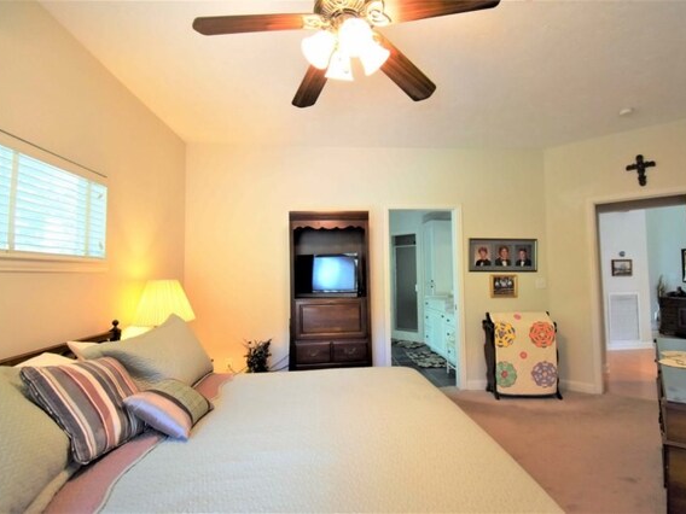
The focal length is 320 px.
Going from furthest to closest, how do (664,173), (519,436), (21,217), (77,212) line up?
(664,173)
(519,436)
(77,212)
(21,217)

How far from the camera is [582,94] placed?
2.47m

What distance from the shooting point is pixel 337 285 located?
128 inches

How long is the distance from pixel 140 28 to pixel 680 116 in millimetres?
4349

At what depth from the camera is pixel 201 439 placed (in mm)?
1190

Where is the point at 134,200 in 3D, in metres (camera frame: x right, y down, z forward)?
(-1.63, -0.44, 2.52)

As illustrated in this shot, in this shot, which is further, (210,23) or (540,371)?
(540,371)

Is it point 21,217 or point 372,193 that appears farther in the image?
point 372,193

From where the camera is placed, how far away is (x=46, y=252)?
1.71m

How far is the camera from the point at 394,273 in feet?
20.5

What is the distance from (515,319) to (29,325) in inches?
148

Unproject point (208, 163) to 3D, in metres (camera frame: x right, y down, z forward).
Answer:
(-1.43, -1.00, 3.40)

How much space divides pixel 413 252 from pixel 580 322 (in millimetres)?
3048

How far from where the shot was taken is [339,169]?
351 cm

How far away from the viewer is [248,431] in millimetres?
1249

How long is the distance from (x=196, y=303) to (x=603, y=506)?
352 cm

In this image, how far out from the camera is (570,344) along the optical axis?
342 cm

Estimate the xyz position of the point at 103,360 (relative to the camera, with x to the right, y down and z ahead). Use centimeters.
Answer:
(-102, 44, 137)

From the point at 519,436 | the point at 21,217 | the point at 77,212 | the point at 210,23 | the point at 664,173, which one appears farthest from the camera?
the point at 664,173

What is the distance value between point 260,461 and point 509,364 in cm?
293

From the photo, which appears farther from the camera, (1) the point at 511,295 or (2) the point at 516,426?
(1) the point at 511,295

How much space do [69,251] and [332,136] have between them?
237cm

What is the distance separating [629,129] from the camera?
3.09 metres
